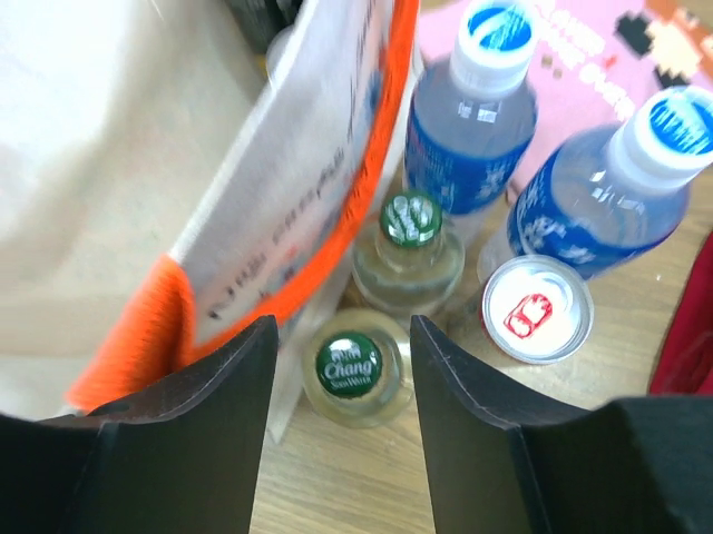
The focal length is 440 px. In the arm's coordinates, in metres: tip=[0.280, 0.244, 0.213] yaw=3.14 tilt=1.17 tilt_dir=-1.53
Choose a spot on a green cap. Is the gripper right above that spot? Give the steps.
Green cap: pixel (348, 364)
Where the gripper would land: (351, 338)
Error right in the picture ≈ -0.002 m
Error up in the picture ≈ -0.010 m
Picture right, in the arm's axes = (cos(yaw), sin(yaw)) = (cos(3.14), sin(3.14)) = (-1.000, 0.002)
Picture up, in the arm's axes = (-sin(yaw), cos(yaw)) = (-0.002, -1.000)
Move = error right × picture right + error up × picture up = -0.002 × (-1.000, 0.002) + (-0.010) × (-0.002, -1.000) = (0.002, 0.010) m
Target = tip + move = (0.280, 0.244) + (0.002, 0.010) = (0.282, 0.254) m
Distance to move = √(0.002² + 0.010²) = 0.010 m
Lined up (within 0.02 m)? 0.010 < 0.02, so yes
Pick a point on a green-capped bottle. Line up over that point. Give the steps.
Green-capped bottle: pixel (409, 258)
Where the gripper would land: (351, 338)
Error right in the picture ≈ 0.025 m
Error up in the picture ≈ 0.038 m
Picture right, in the arm's axes = (cos(yaw), sin(yaw)) = (cos(3.14), sin(3.14)) = (-1.000, 0.002)
Picture up, in the arm's axes = (-sin(yaw), cos(yaw)) = (-0.002, -1.000)
Move = error right × picture right + error up × picture up = 0.025 × (-1.000, 0.002) + 0.038 × (-0.002, -1.000) = (-0.025, -0.038) m
Target = tip + move = (0.280, 0.244) + (-0.025, -0.038) = (0.255, 0.206) m
Distance to move = √((-0.025)² + (-0.038)²) = 0.045 m
Lined up before moving (within 0.02 m)? 0.045 ≥ 0.02, so no
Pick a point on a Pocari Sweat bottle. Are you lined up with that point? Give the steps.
Pocari Sweat bottle: pixel (474, 111)
Where the gripper would land: (351, 338)
Error right in the picture ≈ 0.055 m
Error up in the picture ≈ 0.094 m
Picture right, in the arm's axes = (cos(yaw), sin(yaw)) = (cos(3.14), sin(3.14)) = (-1.000, 0.002)
Picture up, in the arm's axes = (-sin(yaw), cos(yaw)) = (-0.002, -1.000)
Move = error right × picture right + error up × picture up = 0.055 × (-1.000, 0.002) + 0.094 × (-0.002, -1.000) = (-0.055, -0.094) m
Target = tip + move = (0.280, 0.244) + (-0.055, -0.094) = (0.225, 0.150) m
Distance to move = √((-0.055)² + (-0.094)²) = 0.109 m
Lined up (within 0.02 m)? 0.109 ≥ 0.02, so no
